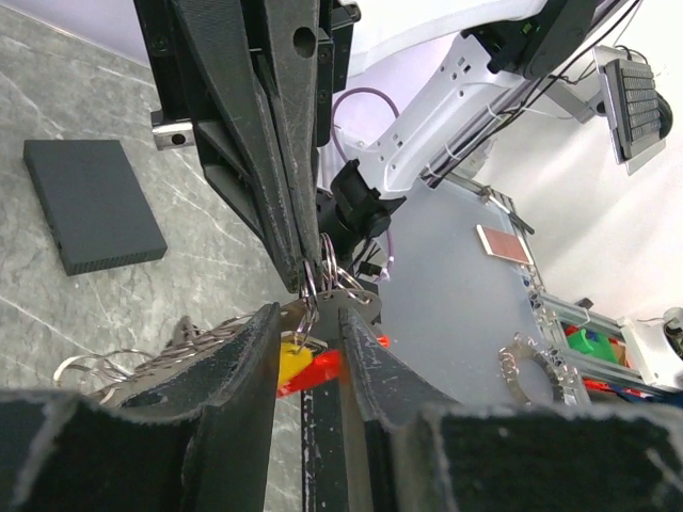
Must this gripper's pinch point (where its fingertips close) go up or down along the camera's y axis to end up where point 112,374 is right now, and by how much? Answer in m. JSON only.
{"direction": "down", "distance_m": 0.093}

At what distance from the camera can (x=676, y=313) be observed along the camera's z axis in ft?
3.21

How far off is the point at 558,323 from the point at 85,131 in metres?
0.87

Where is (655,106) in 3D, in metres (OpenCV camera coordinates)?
(0.589, -0.281, 0.873)

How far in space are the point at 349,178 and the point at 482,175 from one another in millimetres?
705

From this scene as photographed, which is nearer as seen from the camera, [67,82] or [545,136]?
[67,82]

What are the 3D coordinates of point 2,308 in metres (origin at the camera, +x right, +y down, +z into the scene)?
(-0.305, 0.047, 0.401)

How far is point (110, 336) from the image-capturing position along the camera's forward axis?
441mm

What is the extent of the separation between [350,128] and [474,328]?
0.43m

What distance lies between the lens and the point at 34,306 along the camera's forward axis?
41.7 cm

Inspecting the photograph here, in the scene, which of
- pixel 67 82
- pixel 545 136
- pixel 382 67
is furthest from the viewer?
pixel 545 136

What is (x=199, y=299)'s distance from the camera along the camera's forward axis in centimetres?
51.6

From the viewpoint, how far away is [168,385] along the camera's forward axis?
8.1cm

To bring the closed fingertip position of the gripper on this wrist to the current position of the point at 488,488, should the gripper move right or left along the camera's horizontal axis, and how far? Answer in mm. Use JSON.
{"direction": "right", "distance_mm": 20}

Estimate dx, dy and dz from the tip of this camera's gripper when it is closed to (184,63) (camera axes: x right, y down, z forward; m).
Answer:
(-0.047, -0.088, 0.016)

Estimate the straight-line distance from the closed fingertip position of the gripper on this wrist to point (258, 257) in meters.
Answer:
0.46

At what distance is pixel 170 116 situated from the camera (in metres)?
0.20

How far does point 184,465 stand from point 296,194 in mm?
110

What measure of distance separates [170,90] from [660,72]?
1227 millimetres

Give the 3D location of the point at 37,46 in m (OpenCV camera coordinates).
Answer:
(-0.400, -0.276, 0.591)

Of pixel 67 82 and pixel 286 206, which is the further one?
pixel 67 82

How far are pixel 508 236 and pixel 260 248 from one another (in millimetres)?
609

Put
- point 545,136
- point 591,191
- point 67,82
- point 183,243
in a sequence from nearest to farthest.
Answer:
point 183,243
point 67,82
point 545,136
point 591,191

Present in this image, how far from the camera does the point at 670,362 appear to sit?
0.94 meters

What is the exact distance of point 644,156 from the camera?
0.78 meters

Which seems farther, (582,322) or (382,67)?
(582,322)

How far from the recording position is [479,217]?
989 mm
